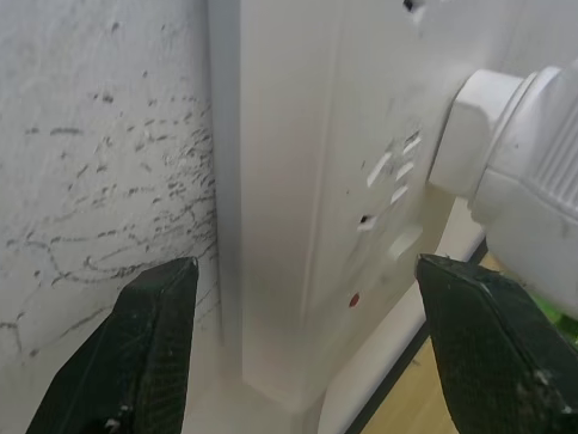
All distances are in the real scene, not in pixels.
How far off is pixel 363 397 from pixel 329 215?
10.87 inches

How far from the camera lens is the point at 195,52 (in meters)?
0.08

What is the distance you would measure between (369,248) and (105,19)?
0.08m

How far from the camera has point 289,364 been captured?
117 mm

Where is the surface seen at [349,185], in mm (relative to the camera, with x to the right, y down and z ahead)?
(12, -6, 97)

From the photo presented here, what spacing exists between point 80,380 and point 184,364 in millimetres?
20

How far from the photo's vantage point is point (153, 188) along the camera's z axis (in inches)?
3.52

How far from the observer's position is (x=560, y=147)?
0.316ft

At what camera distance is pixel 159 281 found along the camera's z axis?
0.239ft

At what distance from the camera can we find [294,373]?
12.0cm

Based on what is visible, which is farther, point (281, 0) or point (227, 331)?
point (227, 331)

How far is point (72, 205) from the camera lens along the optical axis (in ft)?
0.25

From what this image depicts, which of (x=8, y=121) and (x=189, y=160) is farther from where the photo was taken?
(x=189, y=160)

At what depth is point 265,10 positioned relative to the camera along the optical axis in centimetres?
7.1

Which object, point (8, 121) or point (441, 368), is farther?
point (441, 368)

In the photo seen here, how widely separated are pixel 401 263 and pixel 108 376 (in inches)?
3.41

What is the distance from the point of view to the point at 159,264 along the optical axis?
9.3 cm

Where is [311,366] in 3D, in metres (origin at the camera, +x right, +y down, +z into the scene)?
(0.006, 0.040, 0.126)

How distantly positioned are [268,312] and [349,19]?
0.06 metres

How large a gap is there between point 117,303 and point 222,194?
0.04m

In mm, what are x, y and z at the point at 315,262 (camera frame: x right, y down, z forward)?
(6, 10, 102)
